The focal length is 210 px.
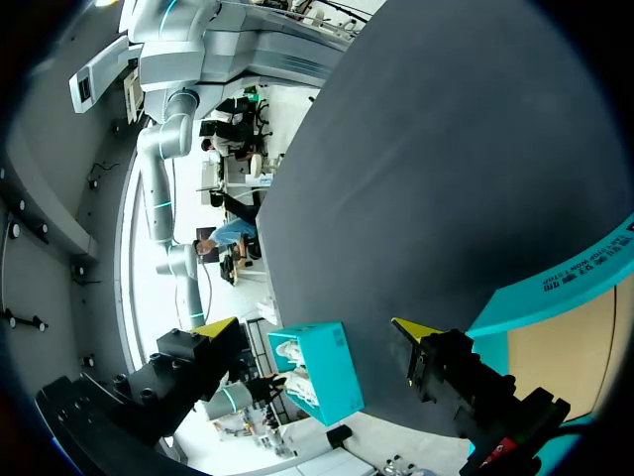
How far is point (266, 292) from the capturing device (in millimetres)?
3268

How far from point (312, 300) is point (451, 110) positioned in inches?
26.32

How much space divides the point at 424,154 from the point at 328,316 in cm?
52.0

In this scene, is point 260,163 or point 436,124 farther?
point 260,163

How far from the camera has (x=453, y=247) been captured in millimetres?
276

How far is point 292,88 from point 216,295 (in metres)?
3.287

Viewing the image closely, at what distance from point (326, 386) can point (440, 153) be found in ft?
1.931

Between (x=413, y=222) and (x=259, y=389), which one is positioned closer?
(x=413, y=222)

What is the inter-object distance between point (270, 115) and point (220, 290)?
310.2 centimetres

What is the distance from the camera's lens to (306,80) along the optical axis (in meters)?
0.740

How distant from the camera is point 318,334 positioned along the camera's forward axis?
0.519 metres

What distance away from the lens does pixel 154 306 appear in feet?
7.991

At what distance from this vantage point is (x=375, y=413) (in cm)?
44.0

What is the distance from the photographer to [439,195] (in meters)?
0.288

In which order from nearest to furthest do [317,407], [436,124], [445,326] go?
[436,124], [445,326], [317,407]

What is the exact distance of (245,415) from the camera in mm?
2274

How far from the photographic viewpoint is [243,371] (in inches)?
88.91

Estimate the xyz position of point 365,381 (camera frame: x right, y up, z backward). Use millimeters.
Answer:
(141, -387, -482)

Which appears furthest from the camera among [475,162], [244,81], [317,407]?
[244,81]

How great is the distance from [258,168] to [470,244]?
9.382 ft

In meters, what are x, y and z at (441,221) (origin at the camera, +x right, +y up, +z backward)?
(0.203, 0.034, -0.292)

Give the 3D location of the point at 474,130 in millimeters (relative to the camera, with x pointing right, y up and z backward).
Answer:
(236, 167, -209)

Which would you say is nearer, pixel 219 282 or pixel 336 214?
pixel 336 214
